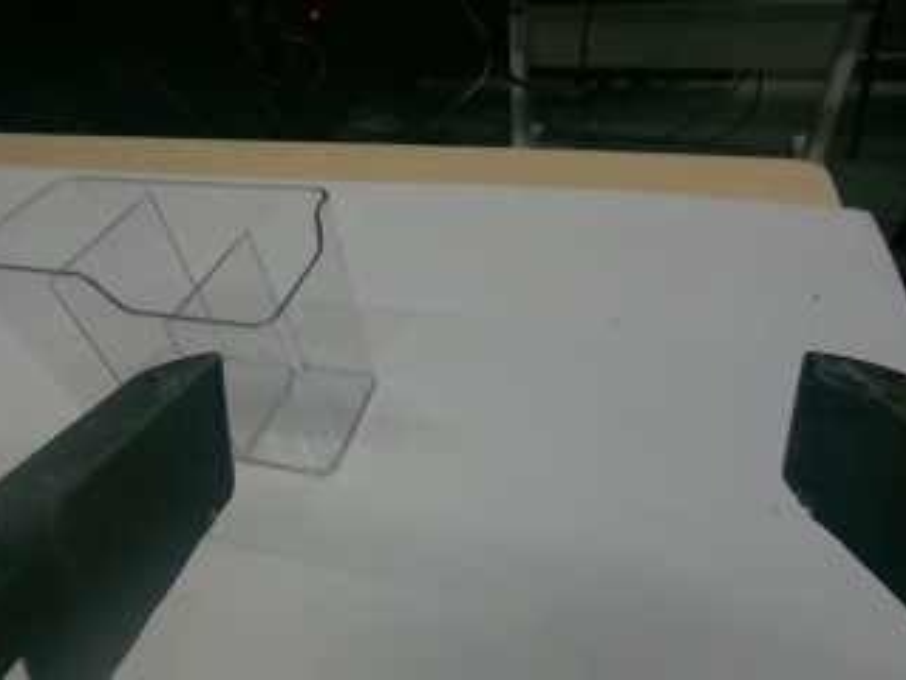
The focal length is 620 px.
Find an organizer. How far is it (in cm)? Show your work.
Location: (134, 273)
Opposite edges: (1, 313), (360, 332)
Span in the image = √((360 − 1)² + (332 − 313)²) = 360 px
True span ≈ 14.3 cm
Distance = focal length × true span / span in the image = 620 × 14.3 / 360 = 24.6 cm
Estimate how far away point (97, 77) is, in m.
1.50
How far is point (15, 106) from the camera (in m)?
1.32
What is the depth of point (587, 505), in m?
0.24
